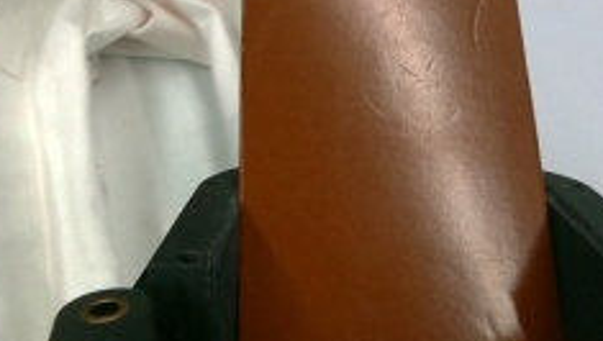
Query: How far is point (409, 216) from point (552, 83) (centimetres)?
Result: 30.5 cm
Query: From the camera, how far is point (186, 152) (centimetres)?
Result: Roughly 30.6 cm from the viewpoint.
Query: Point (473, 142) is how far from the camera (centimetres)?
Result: Roughly 8.7 cm.
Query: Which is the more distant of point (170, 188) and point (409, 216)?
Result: Point (170, 188) is deeper.
